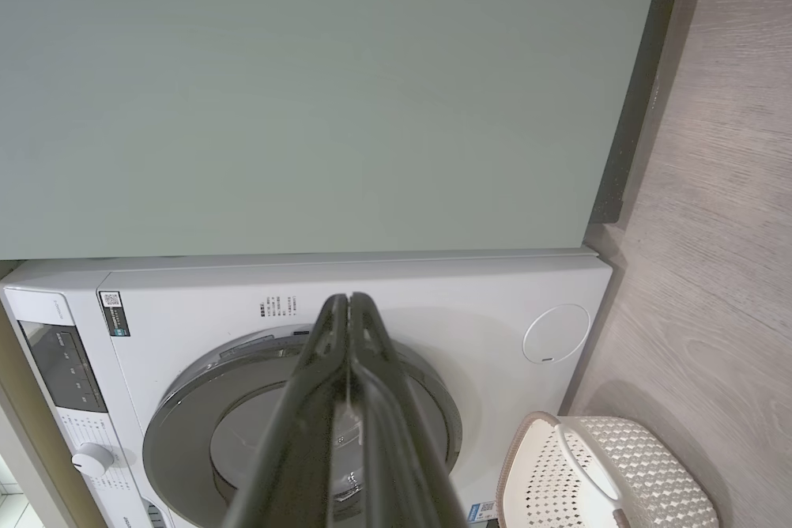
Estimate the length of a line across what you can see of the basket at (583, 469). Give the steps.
Actual size: about 26.3 cm
Endpoints: (502, 469), (685, 469)
Size in the image = 685 - 502 = 183 px
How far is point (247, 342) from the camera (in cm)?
52.0
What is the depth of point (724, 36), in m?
0.430
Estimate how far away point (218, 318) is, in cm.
51.5
